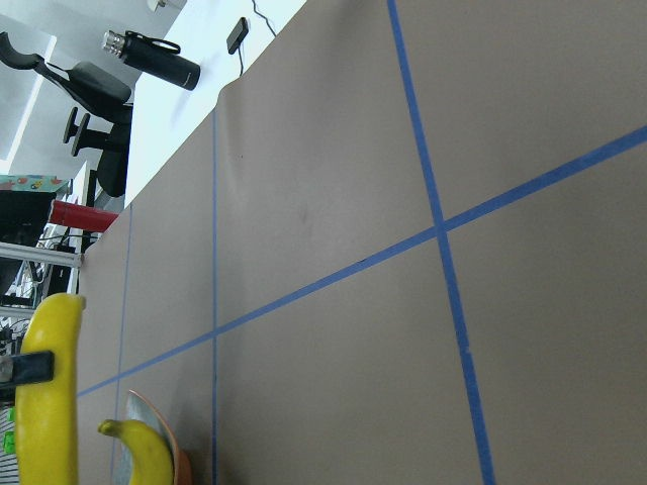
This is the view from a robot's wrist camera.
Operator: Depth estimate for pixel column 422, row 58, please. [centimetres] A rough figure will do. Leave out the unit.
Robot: 45
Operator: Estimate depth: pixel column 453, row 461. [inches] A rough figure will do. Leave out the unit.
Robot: 14
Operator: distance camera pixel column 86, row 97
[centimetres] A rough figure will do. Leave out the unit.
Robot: 267
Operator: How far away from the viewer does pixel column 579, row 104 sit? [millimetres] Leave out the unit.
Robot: 328
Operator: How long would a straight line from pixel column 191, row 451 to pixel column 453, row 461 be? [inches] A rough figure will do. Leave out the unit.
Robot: 17
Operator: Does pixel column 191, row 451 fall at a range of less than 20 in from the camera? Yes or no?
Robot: No.
